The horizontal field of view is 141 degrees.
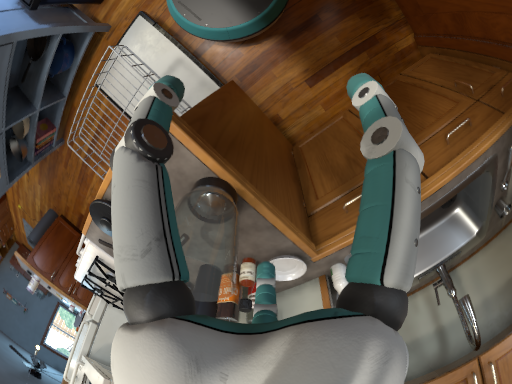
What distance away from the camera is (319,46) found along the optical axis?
0.94 m

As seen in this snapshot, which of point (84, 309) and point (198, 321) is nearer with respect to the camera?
point (198, 321)

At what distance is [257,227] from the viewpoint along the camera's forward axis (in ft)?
1.61

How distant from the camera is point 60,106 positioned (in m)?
0.98

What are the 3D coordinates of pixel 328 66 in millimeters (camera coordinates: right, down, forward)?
(419, -726, 1002)

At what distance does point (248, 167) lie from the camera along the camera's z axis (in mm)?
570

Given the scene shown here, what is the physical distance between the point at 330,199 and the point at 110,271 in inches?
35.78

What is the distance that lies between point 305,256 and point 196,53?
3.867 ft

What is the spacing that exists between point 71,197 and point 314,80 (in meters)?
2.63

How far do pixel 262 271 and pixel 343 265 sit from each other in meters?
0.49

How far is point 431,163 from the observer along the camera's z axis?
18.08 inches

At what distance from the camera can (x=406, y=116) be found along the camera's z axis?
656mm

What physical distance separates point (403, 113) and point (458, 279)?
2.731 ft

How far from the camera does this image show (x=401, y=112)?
2.270 ft

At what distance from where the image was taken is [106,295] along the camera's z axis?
86.6 cm

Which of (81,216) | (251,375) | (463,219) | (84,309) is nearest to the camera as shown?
(251,375)

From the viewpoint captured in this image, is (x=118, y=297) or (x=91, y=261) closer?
(x=91, y=261)

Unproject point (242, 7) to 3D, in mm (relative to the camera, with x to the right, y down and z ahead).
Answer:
(-59, -801, 651)

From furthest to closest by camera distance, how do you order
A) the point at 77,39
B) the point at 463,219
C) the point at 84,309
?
the point at 84,309, the point at 77,39, the point at 463,219

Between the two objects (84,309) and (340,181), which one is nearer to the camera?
(340,181)

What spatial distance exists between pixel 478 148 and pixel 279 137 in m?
0.96

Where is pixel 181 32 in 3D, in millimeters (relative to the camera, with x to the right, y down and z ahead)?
(-431, -924, 902)

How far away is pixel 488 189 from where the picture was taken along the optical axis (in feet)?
1.27
